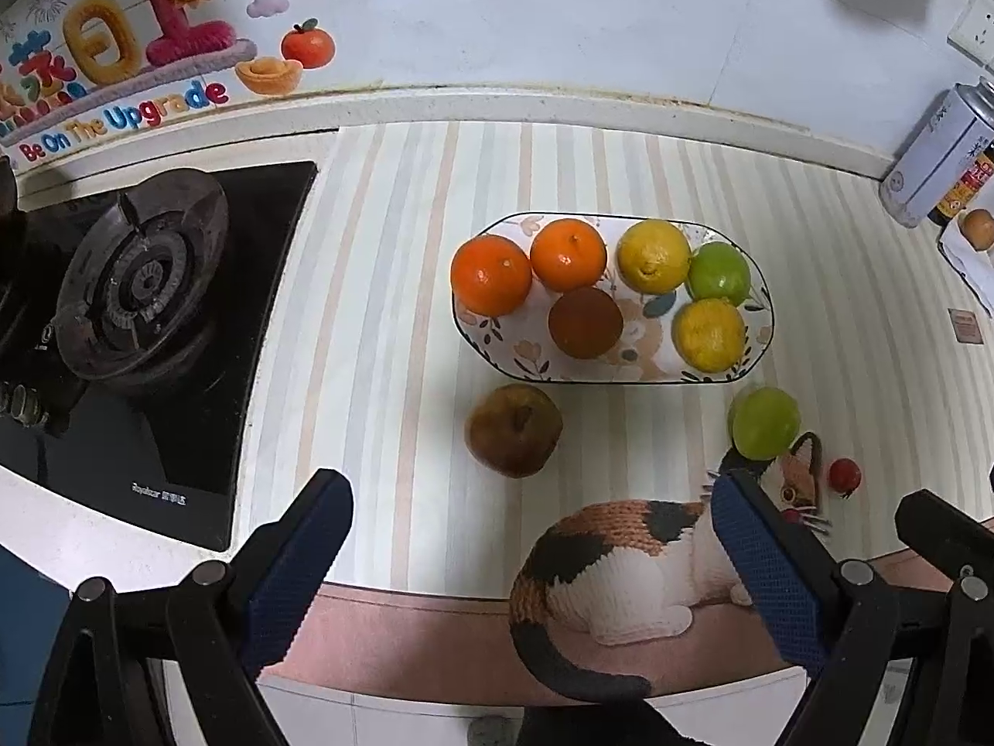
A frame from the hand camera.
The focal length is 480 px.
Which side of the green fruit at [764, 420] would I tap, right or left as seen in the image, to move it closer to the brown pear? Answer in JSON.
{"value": "right"}
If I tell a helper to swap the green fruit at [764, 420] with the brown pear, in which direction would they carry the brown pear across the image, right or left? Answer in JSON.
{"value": "right"}
